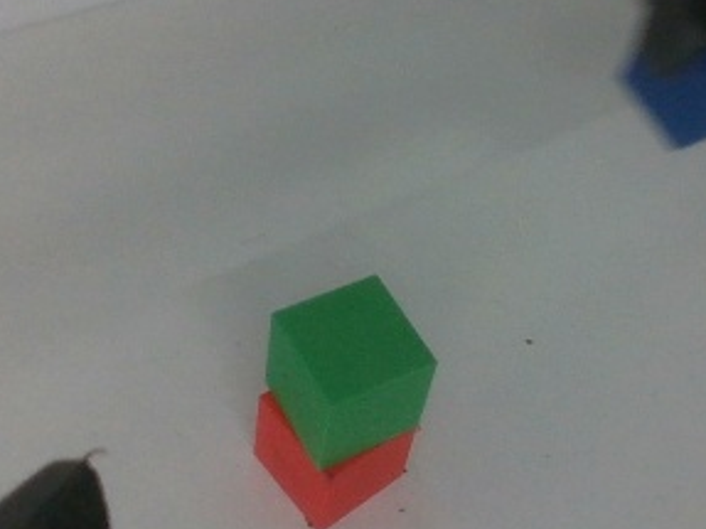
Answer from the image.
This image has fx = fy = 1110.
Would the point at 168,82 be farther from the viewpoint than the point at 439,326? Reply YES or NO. YES
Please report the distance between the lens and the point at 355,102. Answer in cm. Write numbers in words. seventy centimetres
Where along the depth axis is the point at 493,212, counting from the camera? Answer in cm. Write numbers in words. sixty-five centimetres
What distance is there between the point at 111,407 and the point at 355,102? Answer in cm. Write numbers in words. twenty-six centimetres
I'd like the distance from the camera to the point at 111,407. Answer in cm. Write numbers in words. fifty-four centimetres
